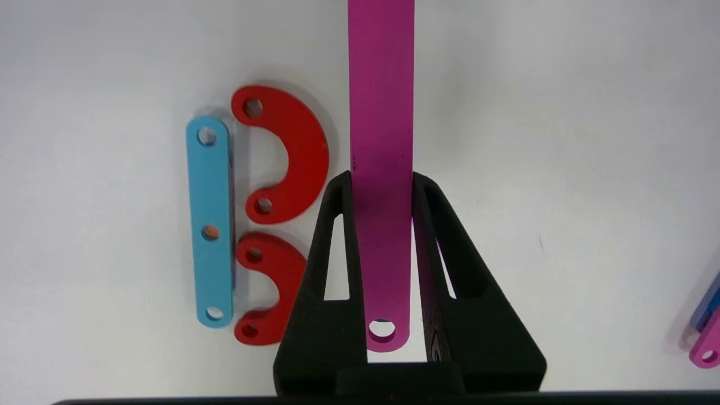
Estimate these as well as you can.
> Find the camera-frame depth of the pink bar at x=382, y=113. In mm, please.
About 118 millimeters.
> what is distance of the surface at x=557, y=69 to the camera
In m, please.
About 0.179 meters.
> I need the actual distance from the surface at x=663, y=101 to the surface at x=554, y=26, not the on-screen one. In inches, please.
About 2.8 inches.
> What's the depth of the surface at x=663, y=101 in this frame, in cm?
About 18.4 centimeters.
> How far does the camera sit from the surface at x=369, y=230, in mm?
About 129 millimeters.
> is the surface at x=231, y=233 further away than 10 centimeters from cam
Yes.
